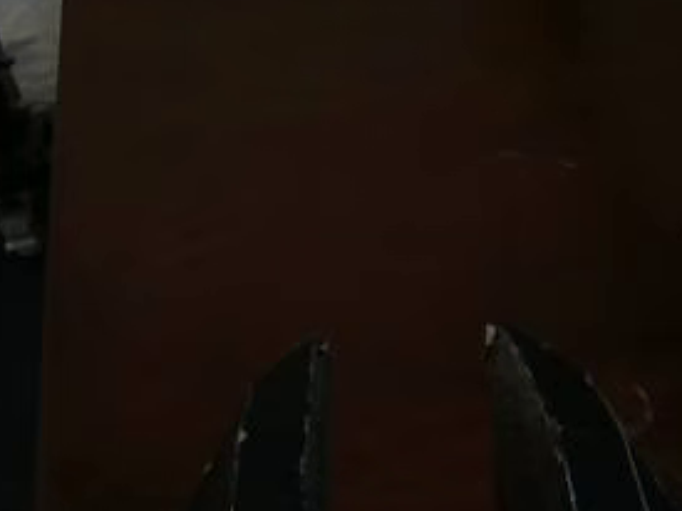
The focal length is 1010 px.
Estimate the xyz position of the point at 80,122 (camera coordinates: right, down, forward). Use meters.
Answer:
(-0.092, -0.047, 0.360)

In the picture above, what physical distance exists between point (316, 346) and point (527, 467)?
0.084ft

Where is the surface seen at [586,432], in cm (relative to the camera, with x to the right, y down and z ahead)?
(2.1, 1.5, 8.7)

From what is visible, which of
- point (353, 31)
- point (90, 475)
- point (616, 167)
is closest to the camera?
point (90, 475)

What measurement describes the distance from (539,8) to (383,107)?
0.274ft

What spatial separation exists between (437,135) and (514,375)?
243mm

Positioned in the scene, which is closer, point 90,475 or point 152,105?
point 90,475

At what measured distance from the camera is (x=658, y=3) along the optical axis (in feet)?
1.241

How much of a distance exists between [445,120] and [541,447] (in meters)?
0.260

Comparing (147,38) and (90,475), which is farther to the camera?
(147,38)

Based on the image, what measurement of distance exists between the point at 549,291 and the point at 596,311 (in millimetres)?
14

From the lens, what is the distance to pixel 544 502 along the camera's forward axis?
8.6 centimetres

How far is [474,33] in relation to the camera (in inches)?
14.86

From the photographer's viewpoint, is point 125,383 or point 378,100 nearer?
point 125,383

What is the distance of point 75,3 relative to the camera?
1.397 ft

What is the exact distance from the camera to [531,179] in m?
0.314

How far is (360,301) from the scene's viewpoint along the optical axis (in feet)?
0.929

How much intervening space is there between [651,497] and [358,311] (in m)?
0.200

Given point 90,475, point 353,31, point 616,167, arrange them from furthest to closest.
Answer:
point 353,31
point 616,167
point 90,475

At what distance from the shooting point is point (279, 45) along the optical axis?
15.17 inches

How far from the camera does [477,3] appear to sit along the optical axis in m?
0.392

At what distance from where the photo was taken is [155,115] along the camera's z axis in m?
0.359

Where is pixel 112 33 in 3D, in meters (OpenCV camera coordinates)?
(-0.090, -0.088, 0.404)
